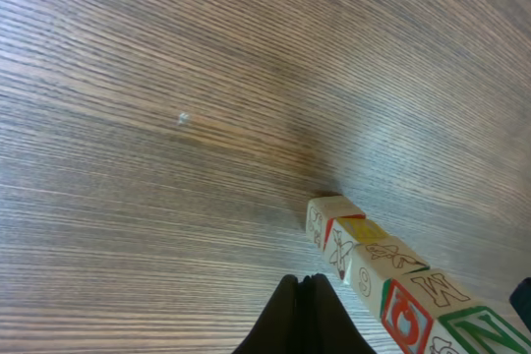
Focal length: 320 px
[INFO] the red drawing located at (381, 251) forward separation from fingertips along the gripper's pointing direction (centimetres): 7
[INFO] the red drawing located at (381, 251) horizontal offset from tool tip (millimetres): right 41
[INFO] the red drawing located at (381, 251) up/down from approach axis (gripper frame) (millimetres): down 41
